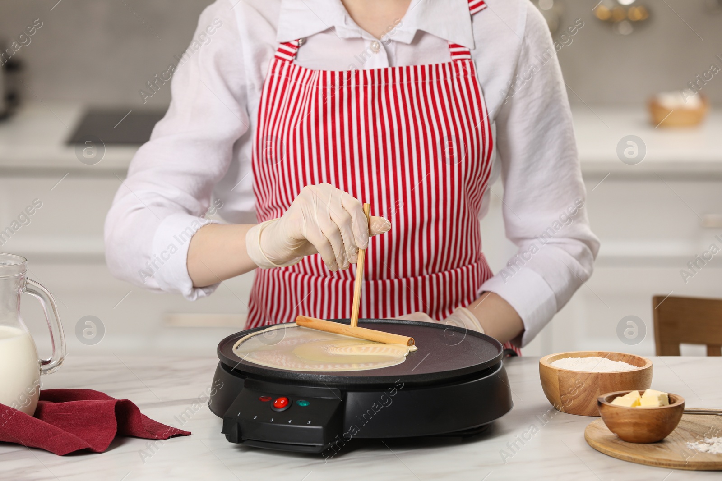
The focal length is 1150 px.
distance between the black cooking plate at (x=415, y=368) and the electric crepe maker at (x=364, y=396) = 8 cm
the electric crepe maker len = 30 cm
larger of pair the pale crepe and the black cooking plate = The black cooking plate
spatial distance the small wooden bowl at (x=590, y=383) to the pale crepe at (x=317, y=350) = 30 cm
the small wooden bowl at (x=590, y=383) span = 12 cm
